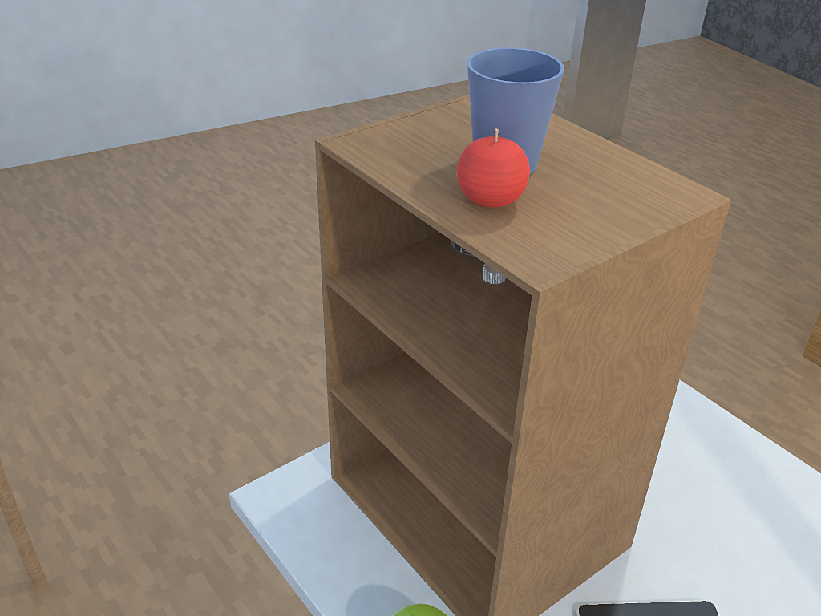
The cup at pixel (514, 100) is how far from the camera? I need it in centimetres. Round it.
70 centimeters.
Point (613, 384) or point (443, 564): which one is farther away from the camera?
Point (443, 564).
Which is farther from the spot the photo was taken from, point (579, 115) or point (579, 540)?
Point (579, 115).
